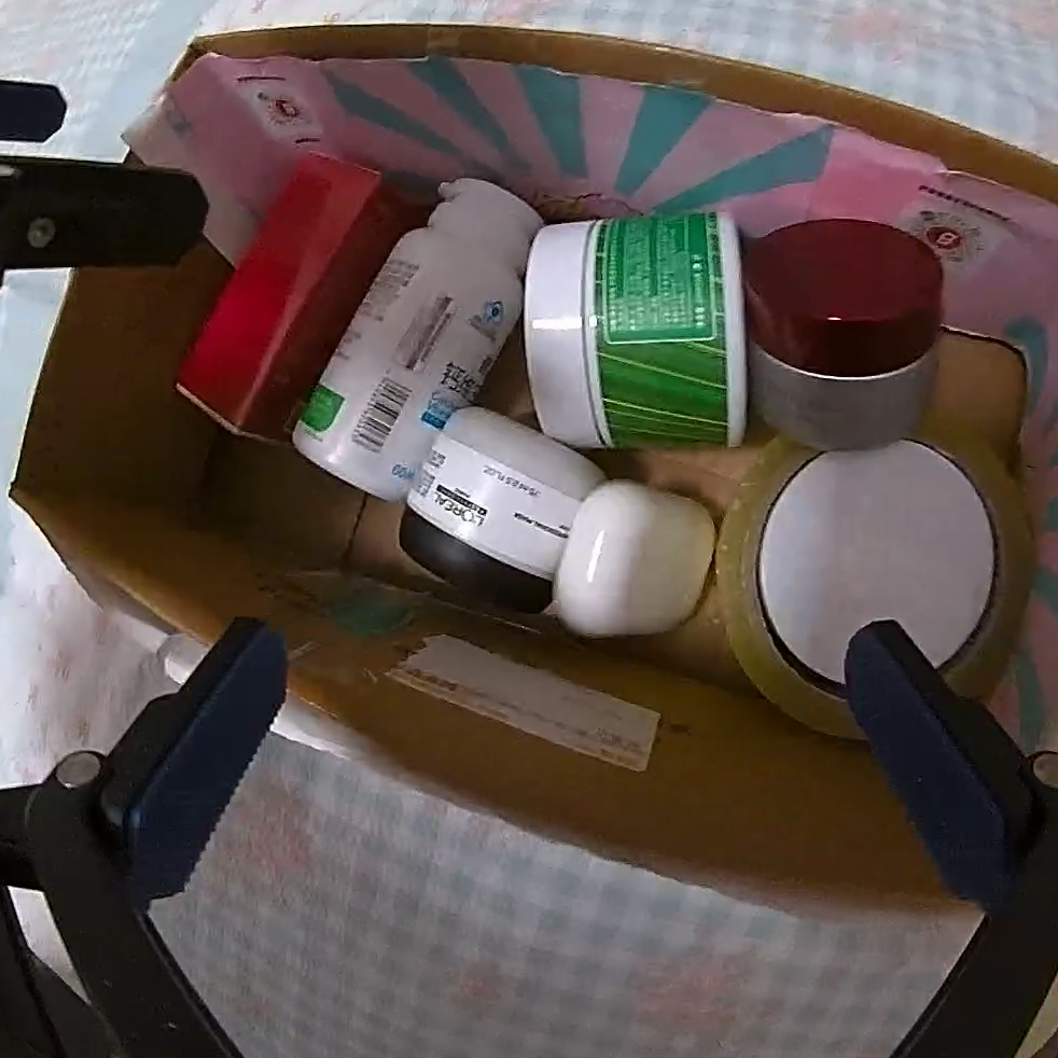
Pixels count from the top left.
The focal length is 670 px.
How wide should I open the fingers to get around the white-lidded jar at (636,318)? I need it in m. Tell me briefly.
About 0.055 metres across.
how wide the white pill bottle is? I need it in m. Answer in a sentence.
My estimate is 0.045 metres.
Depth check: which is nearer the camera, the red box at (282,312) or the red lid? Answer in a sentence.
Pretty sure it's the red lid.
Ranking the white pill bottle and the white-lidded jar at (636,318) by distance from the camera, which comes out farther? Answer in a sentence.
I'd go with the white pill bottle.
